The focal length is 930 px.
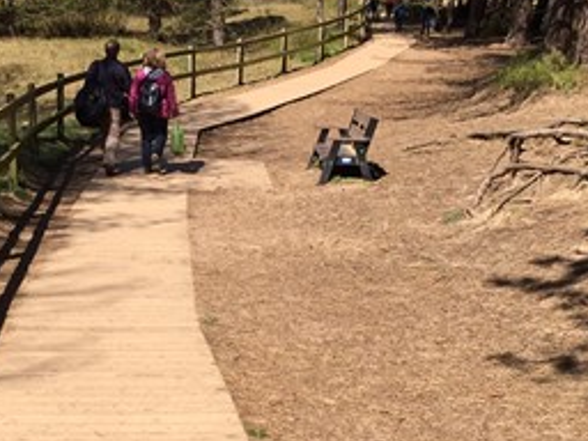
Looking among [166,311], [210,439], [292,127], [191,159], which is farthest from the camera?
[292,127]

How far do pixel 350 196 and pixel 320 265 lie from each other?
3.29 metres

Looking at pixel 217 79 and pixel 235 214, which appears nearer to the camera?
pixel 235 214

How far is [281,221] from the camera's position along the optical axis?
11506 millimetres

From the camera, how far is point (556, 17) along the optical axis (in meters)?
21.9

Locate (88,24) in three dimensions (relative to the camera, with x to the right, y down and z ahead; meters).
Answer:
(-9.32, -8.83, 42.08)

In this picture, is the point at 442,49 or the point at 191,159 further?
the point at 442,49

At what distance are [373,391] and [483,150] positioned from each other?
8.72m

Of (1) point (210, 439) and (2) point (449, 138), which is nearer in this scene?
(1) point (210, 439)

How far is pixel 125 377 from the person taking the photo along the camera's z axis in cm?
581

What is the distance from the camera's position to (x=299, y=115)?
2165cm

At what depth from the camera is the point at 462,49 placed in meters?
36.2

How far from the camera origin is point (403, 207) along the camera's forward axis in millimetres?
11784

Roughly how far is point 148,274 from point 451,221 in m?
3.89

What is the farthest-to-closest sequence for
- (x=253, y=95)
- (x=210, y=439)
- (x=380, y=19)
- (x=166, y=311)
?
1. (x=380, y=19)
2. (x=253, y=95)
3. (x=166, y=311)
4. (x=210, y=439)

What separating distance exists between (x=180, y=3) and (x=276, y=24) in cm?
750

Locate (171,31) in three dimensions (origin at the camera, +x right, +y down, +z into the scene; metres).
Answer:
(-5.80, -8.79, 43.87)

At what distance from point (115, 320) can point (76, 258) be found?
7.00 ft

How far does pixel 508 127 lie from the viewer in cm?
1493

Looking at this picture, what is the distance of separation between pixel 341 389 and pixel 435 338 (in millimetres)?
1321

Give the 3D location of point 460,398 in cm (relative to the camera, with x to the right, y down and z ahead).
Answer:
(104, 113, 592)

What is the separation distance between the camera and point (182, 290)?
8106mm

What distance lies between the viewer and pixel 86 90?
1424cm
